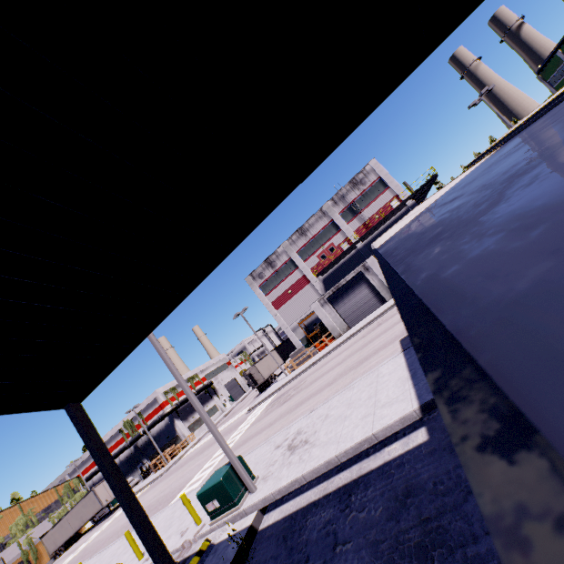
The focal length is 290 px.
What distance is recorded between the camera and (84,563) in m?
19.5

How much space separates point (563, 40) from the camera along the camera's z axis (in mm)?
55227

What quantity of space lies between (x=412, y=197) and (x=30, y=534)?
70.0 meters

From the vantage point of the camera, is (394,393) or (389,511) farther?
(394,393)

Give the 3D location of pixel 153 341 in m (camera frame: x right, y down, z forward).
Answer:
(-4.71, 2.18, 10.65)

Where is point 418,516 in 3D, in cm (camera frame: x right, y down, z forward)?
(245, 419, 515)

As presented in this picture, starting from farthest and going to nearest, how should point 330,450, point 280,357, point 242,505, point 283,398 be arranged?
point 280,357 > point 283,398 > point 242,505 > point 330,450

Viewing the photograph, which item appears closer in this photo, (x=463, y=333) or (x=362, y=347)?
(x=463, y=333)

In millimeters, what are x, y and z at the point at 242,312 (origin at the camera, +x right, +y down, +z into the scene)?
(-5121, 3961, 37619)

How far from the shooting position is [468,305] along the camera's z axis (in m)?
0.50

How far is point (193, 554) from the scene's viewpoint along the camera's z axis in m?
9.02

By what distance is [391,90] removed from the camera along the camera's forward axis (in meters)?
4.59

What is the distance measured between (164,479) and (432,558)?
119 feet

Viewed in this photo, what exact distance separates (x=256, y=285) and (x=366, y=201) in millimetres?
19798

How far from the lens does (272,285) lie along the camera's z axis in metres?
44.3

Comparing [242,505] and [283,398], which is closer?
[242,505]

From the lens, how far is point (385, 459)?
23.4 feet

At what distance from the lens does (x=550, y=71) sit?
60912 millimetres

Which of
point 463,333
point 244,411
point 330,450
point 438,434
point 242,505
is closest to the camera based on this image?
point 463,333

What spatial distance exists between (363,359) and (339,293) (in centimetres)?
1676

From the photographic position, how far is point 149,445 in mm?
53259

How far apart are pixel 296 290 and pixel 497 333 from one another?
140 ft

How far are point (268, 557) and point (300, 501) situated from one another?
148 cm
